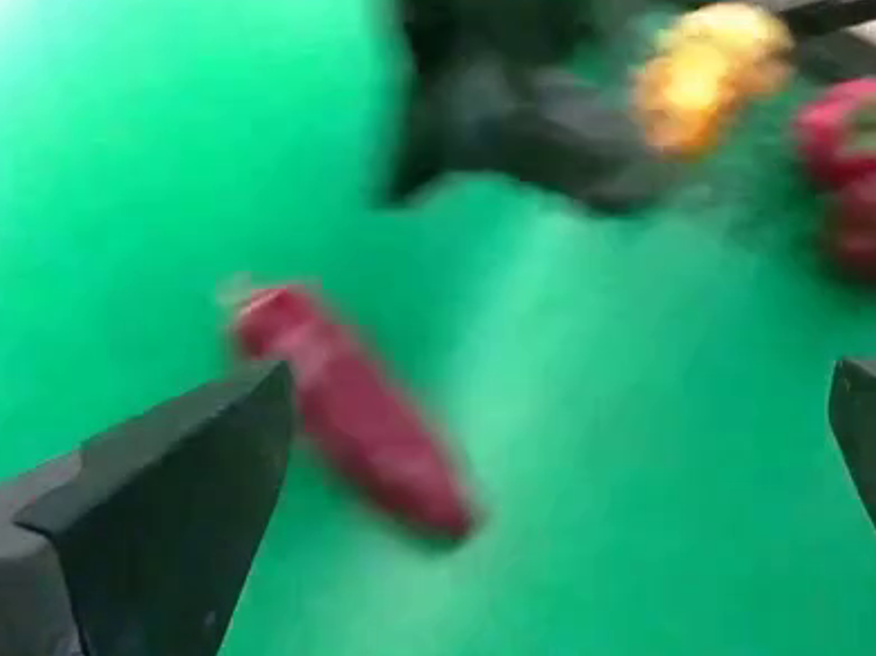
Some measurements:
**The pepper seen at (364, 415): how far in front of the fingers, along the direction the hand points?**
15.3cm

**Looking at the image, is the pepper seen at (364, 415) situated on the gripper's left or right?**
left

